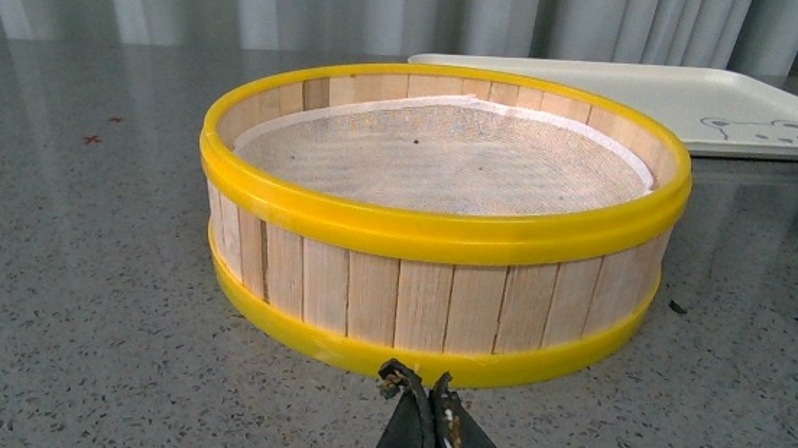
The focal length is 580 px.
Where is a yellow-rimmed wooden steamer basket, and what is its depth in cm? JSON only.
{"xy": [496, 299], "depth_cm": 19.1}
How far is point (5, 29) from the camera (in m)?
0.69
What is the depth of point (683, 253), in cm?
30.7
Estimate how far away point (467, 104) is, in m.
0.36
